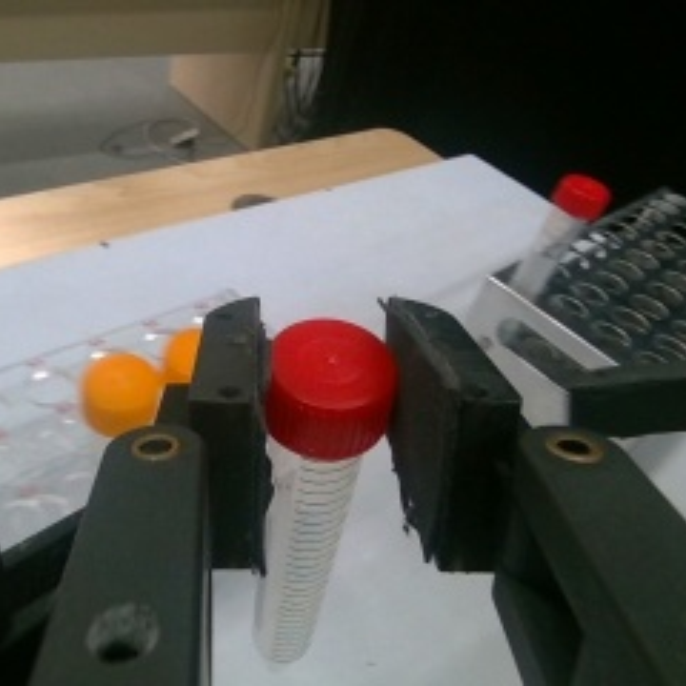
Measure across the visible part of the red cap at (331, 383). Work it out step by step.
Real size ≈ 2.4 cm
Opposite edges: (323, 459), (338, 322)
Apparent size = √((338 - 323)² + (459 - 322)²) = 138 px
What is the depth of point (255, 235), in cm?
44.0
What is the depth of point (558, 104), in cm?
108.9
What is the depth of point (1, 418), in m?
0.207
